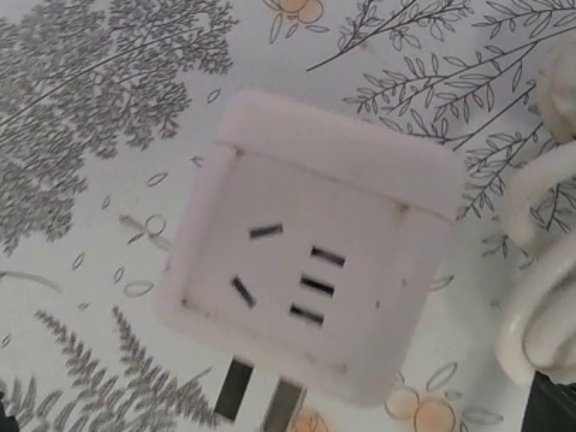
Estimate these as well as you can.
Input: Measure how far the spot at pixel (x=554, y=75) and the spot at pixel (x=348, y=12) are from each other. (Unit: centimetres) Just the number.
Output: 7.1
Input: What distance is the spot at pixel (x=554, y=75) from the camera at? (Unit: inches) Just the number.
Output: 5.8
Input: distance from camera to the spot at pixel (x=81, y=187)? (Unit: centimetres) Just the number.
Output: 20.4
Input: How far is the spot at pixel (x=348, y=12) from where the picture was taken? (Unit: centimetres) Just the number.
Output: 19.3
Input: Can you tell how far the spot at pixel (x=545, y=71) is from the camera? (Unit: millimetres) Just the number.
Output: 152
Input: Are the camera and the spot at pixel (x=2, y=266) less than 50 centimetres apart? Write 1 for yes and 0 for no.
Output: 1
